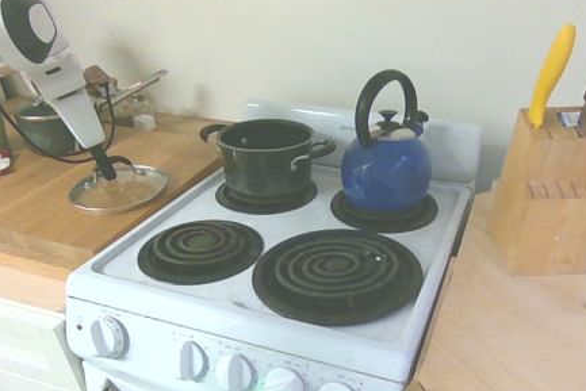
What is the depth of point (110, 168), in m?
0.900
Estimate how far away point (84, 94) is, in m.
0.761
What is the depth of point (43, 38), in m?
0.680
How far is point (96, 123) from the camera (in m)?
0.779
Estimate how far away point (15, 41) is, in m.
0.647
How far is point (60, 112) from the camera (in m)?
0.750
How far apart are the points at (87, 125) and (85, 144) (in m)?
0.029
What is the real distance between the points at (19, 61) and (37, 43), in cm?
3.2
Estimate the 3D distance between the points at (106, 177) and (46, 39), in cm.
26.4
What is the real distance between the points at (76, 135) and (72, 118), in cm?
2.6
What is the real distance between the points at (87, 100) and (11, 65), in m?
0.107
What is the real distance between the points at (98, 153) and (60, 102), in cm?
12.9
